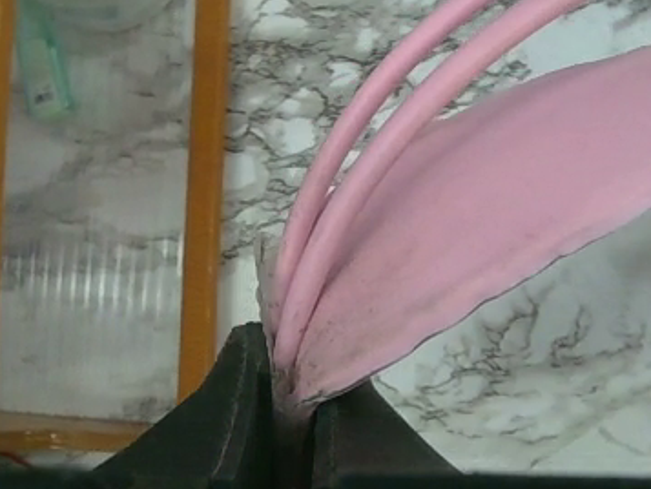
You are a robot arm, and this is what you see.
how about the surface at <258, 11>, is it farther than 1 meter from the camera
no
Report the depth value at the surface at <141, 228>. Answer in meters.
It's roughly 0.443 meters from the lens.
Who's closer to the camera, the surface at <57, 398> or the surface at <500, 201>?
The surface at <500, 201>, it seems.
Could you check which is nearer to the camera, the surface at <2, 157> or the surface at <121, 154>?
The surface at <2, 157>.
